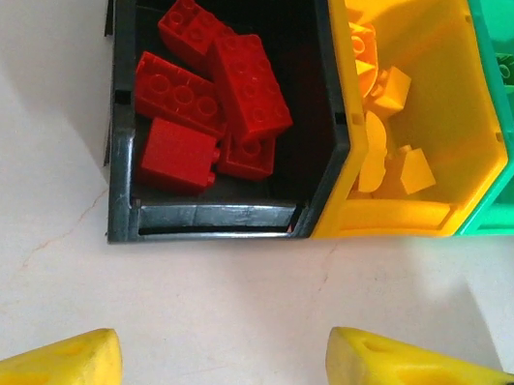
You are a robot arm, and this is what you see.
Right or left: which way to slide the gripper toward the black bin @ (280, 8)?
Right.
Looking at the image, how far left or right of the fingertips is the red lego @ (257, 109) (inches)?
0.8 inches to the right.
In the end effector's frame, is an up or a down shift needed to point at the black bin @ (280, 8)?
Up.
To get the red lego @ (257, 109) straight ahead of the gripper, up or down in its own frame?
Up.
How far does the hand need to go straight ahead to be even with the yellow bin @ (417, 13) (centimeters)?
25.0 centimeters.
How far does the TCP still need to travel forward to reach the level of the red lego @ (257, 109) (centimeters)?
15.3 centimeters.
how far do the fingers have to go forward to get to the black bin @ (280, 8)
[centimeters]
21.5 centimeters.
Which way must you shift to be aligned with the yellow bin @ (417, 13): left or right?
Right.
